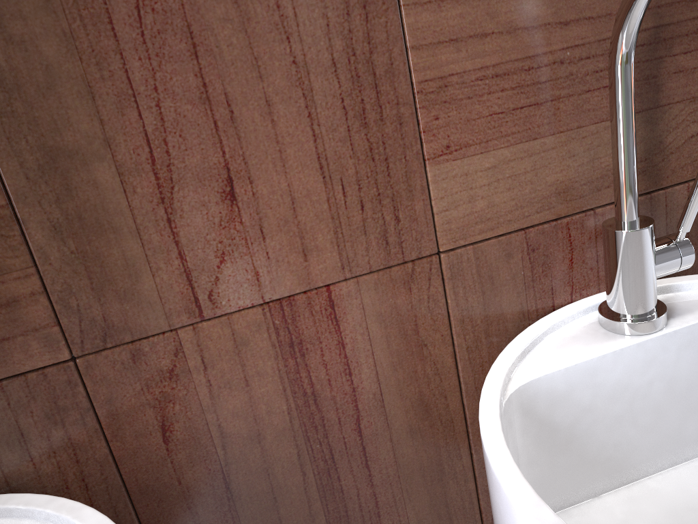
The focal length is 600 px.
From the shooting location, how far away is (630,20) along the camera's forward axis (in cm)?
45

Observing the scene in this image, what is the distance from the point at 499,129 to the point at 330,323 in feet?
0.72

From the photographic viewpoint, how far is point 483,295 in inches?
22.0

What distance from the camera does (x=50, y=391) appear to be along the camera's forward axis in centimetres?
48

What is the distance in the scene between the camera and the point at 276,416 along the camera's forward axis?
1.77 ft

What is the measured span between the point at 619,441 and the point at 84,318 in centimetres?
47

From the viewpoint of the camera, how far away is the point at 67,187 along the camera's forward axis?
1.45 feet

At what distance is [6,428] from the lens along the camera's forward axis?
0.48 m

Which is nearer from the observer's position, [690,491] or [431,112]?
[431,112]

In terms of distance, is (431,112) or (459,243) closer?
(431,112)

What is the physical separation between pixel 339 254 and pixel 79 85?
0.23 m

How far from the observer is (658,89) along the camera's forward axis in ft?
1.79

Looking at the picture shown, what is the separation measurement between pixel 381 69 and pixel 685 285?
0.36 m

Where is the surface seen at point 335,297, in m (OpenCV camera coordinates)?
(-0.01, 0.03, 0.52)

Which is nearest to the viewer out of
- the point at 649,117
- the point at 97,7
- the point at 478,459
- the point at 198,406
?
the point at 97,7

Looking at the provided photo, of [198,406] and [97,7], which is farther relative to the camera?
[198,406]

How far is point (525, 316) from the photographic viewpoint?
0.58 meters

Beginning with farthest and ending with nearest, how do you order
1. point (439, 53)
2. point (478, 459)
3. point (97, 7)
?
point (478, 459), point (439, 53), point (97, 7)

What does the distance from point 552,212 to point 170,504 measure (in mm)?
433

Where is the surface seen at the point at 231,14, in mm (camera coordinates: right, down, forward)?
(-85, -179, 438)

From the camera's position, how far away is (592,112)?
54 centimetres

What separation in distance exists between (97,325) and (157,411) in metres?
0.09

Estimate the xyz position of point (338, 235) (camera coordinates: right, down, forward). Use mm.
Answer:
(-9, -23, 506)
